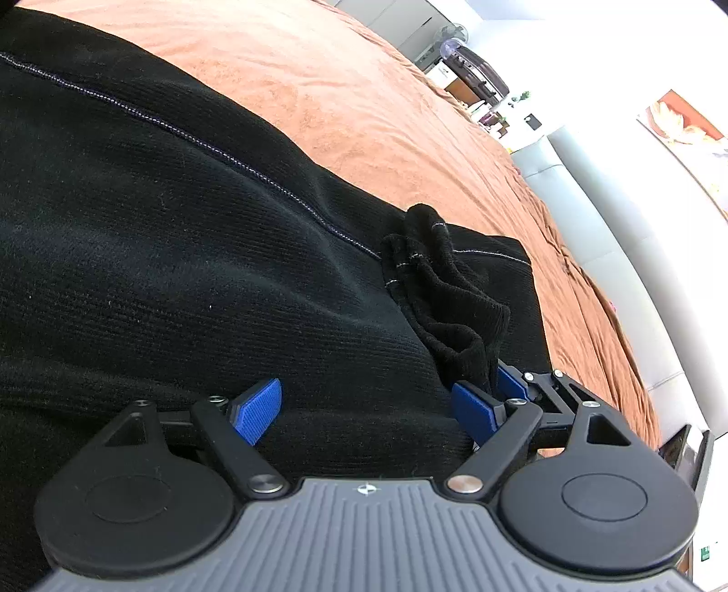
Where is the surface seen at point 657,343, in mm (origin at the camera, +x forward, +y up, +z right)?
(980, -160, 1152)

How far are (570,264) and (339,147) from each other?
102.4 cm

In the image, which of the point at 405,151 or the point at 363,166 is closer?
the point at 363,166

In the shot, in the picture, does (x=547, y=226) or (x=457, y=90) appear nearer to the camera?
(x=547, y=226)

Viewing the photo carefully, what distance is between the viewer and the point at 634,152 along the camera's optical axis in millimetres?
1287

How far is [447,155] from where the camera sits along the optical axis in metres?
0.676

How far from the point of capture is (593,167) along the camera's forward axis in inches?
54.59

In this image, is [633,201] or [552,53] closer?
[633,201]

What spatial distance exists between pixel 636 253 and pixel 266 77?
1526mm

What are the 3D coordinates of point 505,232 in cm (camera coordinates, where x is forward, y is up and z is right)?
(67.3, 14.9, 29.7)

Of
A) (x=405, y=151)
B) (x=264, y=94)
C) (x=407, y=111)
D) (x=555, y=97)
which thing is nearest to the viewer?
(x=264, y=94)

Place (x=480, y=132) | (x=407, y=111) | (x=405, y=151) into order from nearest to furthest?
(x=405, y=151), (x=407, y=111), (x=480, y=132)

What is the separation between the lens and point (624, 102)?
1.336 m

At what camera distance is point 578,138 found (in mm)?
1503

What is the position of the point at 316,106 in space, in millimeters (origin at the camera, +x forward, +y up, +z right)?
(370, 241, -60)

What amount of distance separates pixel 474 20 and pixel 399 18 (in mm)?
792

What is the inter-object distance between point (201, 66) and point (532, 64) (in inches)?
109.44

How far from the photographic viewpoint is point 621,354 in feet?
2.660

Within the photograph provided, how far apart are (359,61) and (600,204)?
1.311 m

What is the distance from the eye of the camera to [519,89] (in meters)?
2.020

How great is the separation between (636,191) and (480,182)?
123.8 centimetres

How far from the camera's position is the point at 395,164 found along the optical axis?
423mm

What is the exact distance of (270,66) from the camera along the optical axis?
1.179 feet
